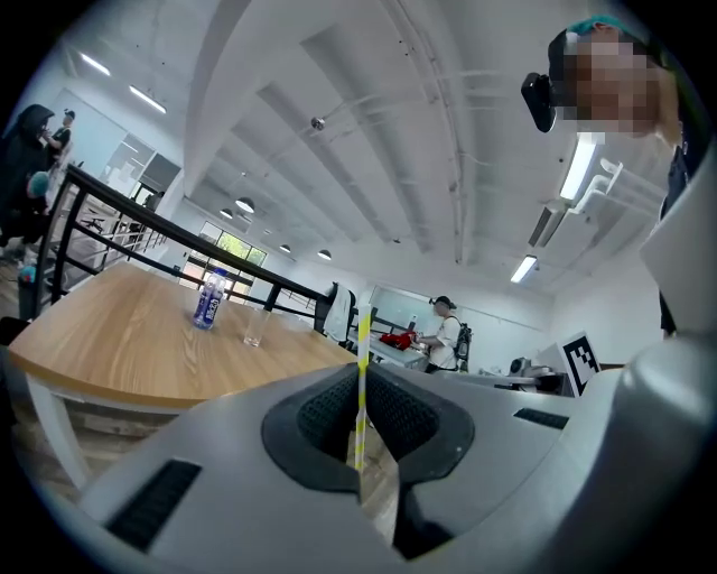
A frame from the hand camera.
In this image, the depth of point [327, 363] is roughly 0.702 m.
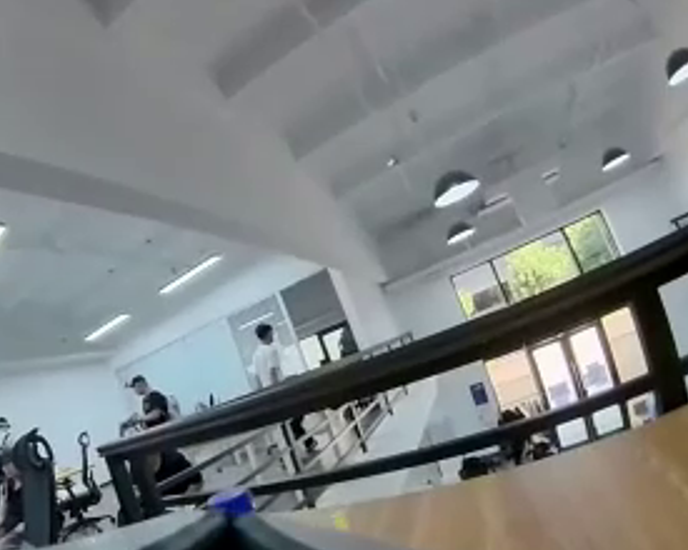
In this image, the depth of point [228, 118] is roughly 3.374 m.
